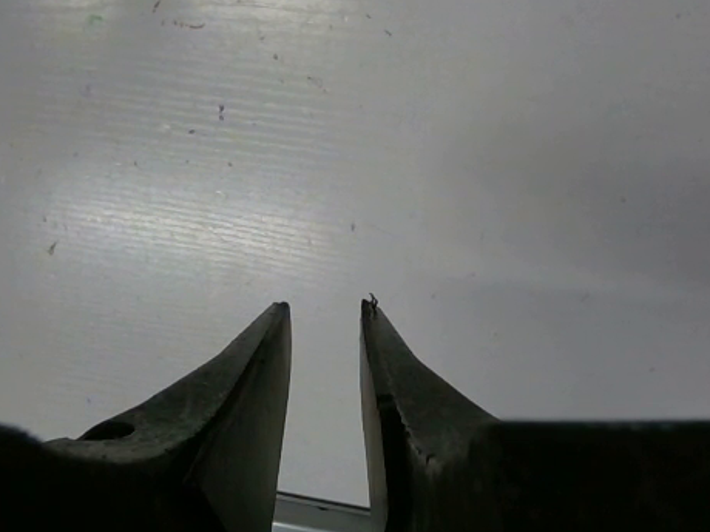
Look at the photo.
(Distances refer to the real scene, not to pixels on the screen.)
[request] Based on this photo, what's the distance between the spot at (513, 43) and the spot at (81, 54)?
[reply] 18 centimetres
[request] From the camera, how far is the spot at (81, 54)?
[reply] 26 centimetres
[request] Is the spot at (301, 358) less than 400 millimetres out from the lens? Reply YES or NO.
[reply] YES
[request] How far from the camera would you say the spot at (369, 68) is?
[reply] 24 centimetres
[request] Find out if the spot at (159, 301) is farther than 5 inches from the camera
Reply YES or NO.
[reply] YES
